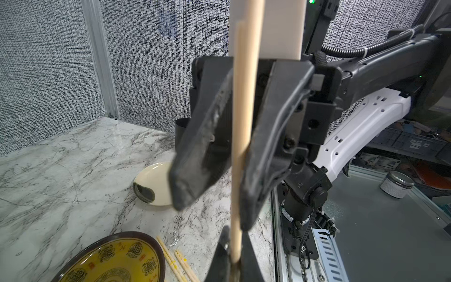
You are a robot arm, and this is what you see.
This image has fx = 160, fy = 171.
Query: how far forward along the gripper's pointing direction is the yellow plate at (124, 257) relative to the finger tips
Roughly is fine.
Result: The fingertips would draw even with the yellow plate at (124, 257) after a forward move of 9 centimeters.
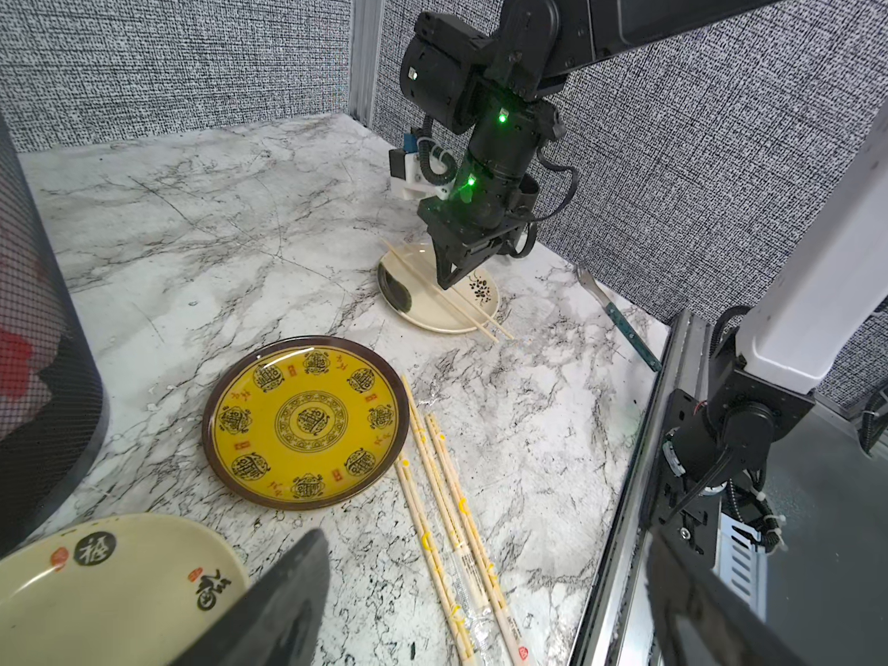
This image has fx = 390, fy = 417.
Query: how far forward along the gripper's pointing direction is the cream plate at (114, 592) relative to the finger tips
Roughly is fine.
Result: The fingertips would draw even with the cream plate at (114, 592) after a forward move of 6 centimeters.
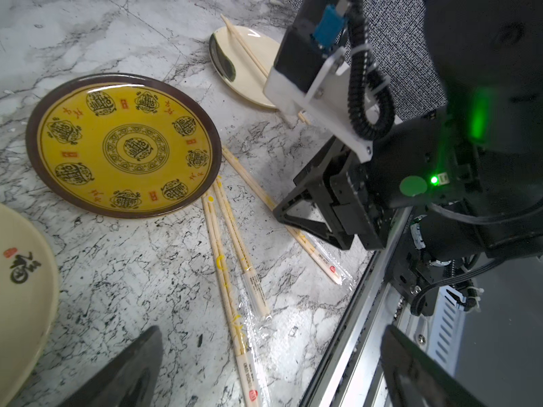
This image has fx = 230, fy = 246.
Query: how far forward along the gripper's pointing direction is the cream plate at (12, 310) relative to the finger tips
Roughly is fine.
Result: The fingertips would draw even with the cream plate at (12, 310) after a forward move of 4 centimeters.
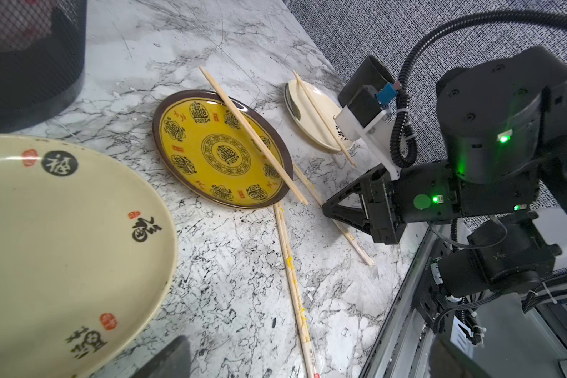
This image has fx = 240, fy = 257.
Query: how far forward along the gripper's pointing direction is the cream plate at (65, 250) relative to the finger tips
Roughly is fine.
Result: The fingertips would draw even with the cream plate at (65, 250) after a forward move of 6 centimeters.
